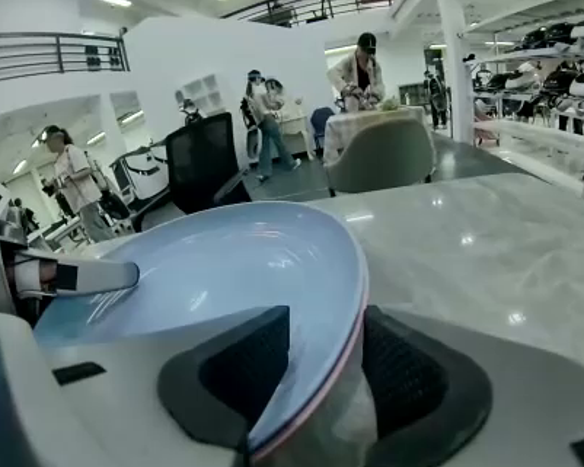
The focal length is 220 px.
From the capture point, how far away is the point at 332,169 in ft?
2.593

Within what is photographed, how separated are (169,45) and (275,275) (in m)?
4.885

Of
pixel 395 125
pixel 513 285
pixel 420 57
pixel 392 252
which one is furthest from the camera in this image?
pixel 420 57

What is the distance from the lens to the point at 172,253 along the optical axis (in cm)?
19.4

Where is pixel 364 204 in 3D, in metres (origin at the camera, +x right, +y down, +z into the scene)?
(0.097, -0.038, 0.283)

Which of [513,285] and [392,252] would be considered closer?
[513,285]

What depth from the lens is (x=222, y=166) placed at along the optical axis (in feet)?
3.667

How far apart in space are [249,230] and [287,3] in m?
6.014

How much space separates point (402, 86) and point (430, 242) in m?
6.191

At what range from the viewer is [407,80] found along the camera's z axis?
427.7cm

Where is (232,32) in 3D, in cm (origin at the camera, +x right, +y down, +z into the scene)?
(-113.1, -325.3, 276.5)

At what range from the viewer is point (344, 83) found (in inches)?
63.30

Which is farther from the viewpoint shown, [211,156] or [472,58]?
[472,58]

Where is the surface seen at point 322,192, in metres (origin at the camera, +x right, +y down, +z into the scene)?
(0.327, -0.438, 2.331)

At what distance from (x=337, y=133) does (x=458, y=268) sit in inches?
55.71

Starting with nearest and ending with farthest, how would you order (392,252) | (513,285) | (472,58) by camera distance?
(513,285) → (392,252) → (472,58)

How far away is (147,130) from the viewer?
149.32 inches

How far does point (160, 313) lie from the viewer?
169mm

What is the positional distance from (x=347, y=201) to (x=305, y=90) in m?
3.704

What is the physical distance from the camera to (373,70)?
4.997ft

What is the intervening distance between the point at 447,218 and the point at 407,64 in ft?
20.657

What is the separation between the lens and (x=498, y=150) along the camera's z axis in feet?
6.484

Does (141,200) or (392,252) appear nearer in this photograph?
(392,252)
